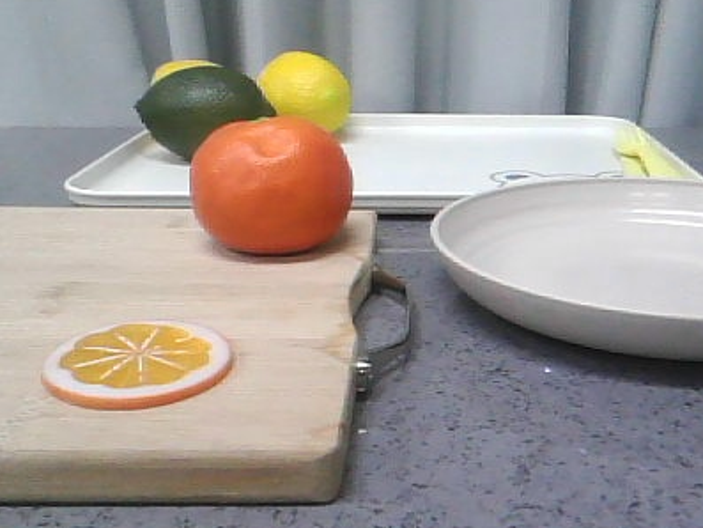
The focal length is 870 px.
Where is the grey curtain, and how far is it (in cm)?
(670, 27), 73.3 cm
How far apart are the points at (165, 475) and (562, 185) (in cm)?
29.3
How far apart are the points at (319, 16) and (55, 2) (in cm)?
23.2
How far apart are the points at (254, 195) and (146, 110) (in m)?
0.284
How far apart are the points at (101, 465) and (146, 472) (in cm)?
1.2
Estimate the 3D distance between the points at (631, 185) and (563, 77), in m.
0.366
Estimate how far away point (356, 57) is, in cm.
74.6
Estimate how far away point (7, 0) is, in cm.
72.2
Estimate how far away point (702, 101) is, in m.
0.781
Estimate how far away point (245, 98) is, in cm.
58.6
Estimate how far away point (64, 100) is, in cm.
74.8
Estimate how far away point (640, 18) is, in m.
0.728
